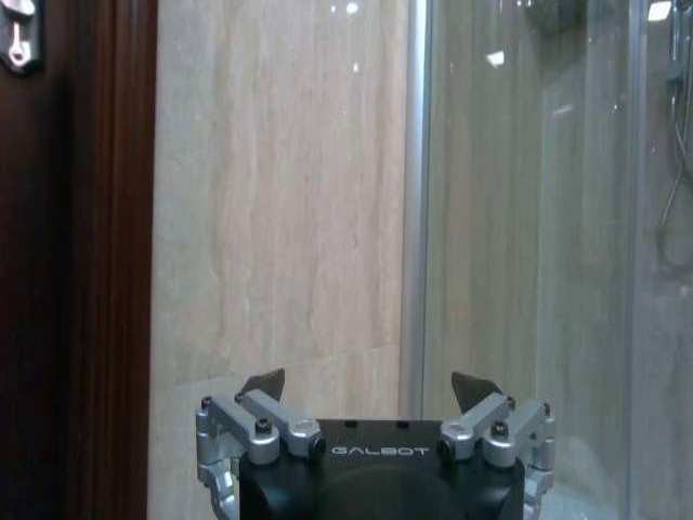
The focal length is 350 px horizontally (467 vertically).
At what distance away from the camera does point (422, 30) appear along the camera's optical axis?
76.7 centimetres

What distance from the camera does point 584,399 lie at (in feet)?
1.792

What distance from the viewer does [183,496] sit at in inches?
18.16

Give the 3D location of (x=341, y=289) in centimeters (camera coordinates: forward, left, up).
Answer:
(64.5, 1.9, -3.6)

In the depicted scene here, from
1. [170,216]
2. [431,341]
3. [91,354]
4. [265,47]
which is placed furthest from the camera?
[431,341]

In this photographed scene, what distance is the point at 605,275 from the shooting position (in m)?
0.532

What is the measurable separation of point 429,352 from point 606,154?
0.404 metres

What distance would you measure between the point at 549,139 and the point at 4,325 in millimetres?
792

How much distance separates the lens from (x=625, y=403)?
0.509m

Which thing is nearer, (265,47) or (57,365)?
(57,365)

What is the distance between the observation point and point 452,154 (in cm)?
72.4

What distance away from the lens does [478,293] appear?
0.672 m

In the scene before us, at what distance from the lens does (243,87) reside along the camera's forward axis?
51.1 cm

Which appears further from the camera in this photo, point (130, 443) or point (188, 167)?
point (188, 167)

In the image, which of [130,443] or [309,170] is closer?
[130,443]

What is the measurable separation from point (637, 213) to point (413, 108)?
42.9 cm

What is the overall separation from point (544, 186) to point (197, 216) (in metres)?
0.548

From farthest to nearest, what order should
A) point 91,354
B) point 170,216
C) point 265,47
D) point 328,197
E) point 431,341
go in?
point 431,341
point 328,197
point 265,47
point 170,216
point 91,354

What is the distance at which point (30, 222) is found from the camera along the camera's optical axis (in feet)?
1.407

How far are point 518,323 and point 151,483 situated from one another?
585mm

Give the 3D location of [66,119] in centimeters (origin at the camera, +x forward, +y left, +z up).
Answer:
(44.1, 35.9, 13.5)

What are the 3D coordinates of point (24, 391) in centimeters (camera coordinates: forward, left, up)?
(42.8, 39.8, -11.7)

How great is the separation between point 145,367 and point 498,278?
0.566m
